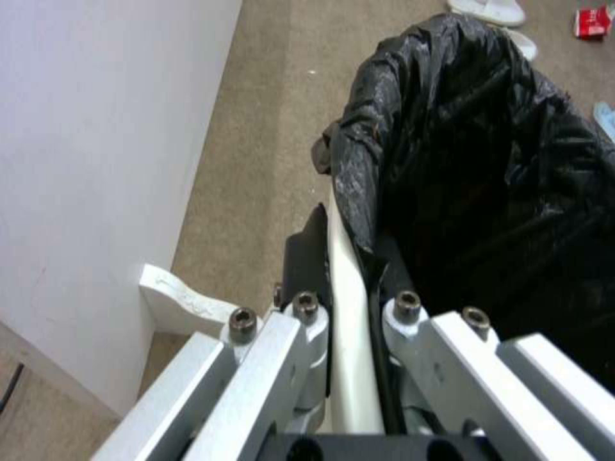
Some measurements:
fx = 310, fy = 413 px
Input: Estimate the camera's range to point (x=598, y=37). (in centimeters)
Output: 102.3 cm
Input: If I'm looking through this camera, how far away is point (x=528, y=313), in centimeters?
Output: 19.9 cm
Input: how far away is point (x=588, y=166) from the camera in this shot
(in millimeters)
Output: 174 mm
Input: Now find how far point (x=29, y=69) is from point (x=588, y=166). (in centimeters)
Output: 33.6 cm
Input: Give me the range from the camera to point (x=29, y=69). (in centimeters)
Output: 19.4 cm
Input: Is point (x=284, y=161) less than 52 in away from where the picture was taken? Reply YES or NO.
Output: YES
